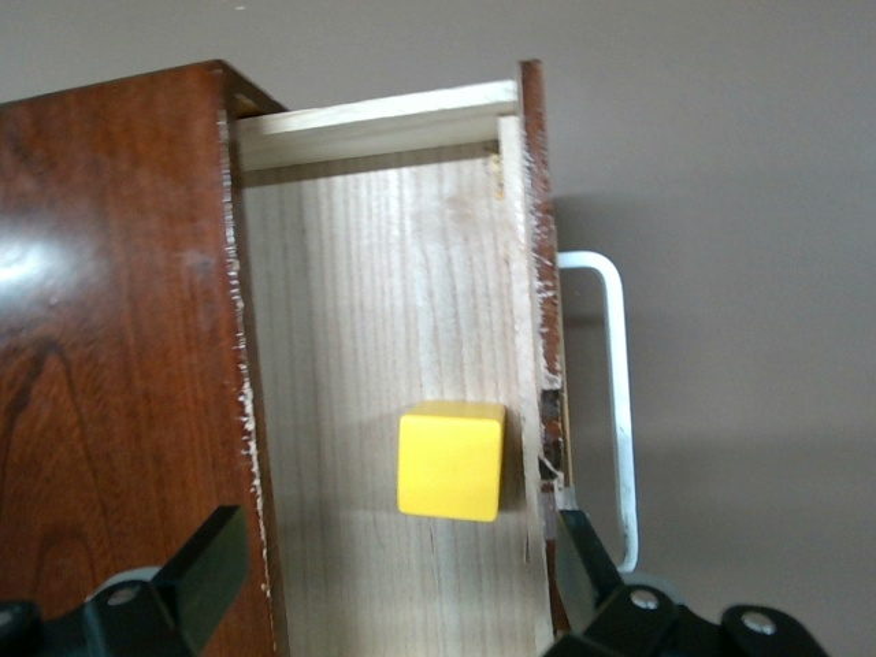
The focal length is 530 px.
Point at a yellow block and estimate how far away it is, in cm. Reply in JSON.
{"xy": [451, 459], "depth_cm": 25.5}
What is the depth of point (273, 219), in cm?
31.7
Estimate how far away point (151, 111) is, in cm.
23.5
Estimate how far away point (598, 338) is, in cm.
40.3
